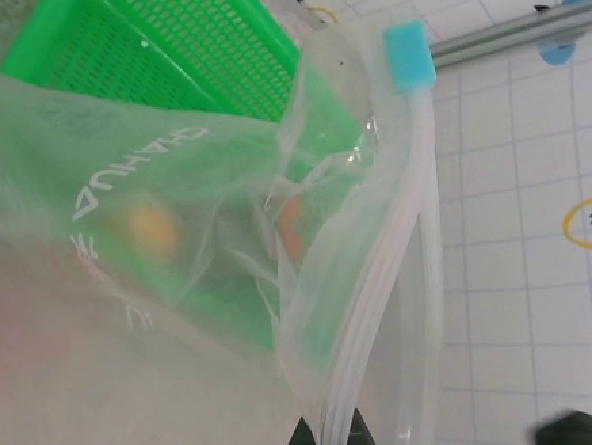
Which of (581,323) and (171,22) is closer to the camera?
(171,22)

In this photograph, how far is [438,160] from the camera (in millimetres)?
828

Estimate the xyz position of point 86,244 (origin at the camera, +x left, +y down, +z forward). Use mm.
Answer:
(140, 15, 361)

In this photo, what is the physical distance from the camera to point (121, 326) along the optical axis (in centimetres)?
37.9

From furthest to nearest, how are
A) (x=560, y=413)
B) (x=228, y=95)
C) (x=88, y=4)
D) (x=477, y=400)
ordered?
(x=477, y=400) > (x=560, y=413) > (x=228, y=95) > (x=88, y=4)

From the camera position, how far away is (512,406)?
2.288ft

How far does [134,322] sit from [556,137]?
24.40 inches

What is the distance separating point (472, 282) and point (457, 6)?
389 mm

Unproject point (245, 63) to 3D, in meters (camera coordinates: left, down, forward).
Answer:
(0.045, -0.145, 0.495)

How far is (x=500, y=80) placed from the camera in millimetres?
789

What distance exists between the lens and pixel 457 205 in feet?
2.609

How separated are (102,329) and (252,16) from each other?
0.277 metres

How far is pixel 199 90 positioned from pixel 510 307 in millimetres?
505

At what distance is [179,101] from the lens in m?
0.500

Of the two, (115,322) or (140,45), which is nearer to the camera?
(115,322)

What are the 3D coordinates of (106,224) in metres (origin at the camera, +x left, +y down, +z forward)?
(0.129, 0.002, 0.368)

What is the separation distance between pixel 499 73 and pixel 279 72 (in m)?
0.439

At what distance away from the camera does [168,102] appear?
49.0cm

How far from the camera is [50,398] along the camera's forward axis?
1.115ft

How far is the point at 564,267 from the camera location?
692 millimetres

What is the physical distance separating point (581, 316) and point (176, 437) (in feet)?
1.769

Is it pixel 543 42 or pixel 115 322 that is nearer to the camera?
pixel 115 322

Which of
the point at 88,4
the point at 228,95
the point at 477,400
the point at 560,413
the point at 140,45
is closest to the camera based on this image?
the point at 88,4
